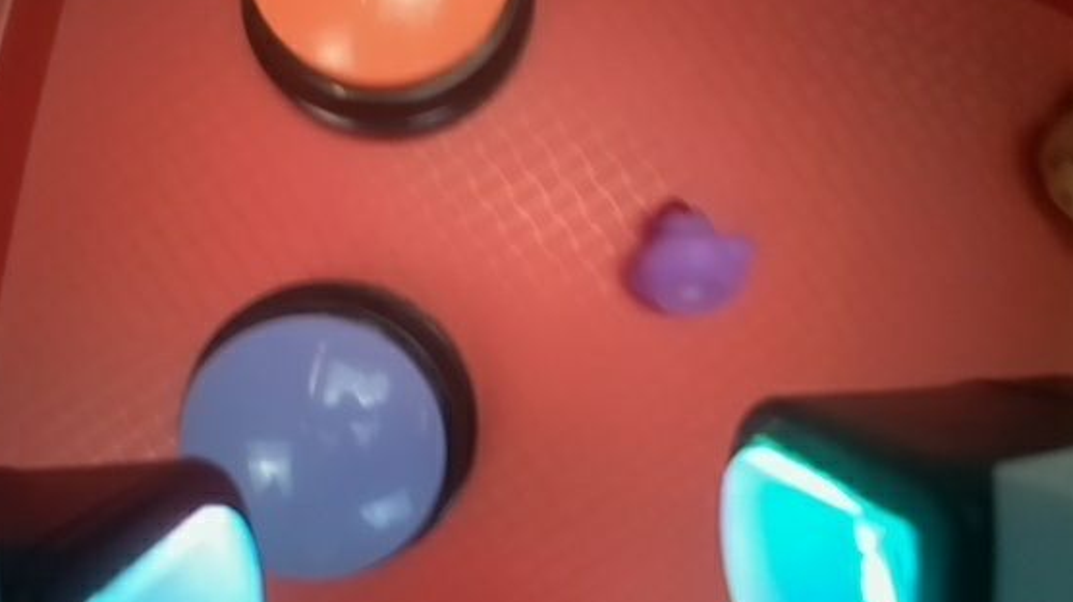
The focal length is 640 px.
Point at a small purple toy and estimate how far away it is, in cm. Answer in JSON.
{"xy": [689, 269], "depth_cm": 17.6}
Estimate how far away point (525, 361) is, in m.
0.198
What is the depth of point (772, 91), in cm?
20.4
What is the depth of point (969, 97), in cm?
20.8
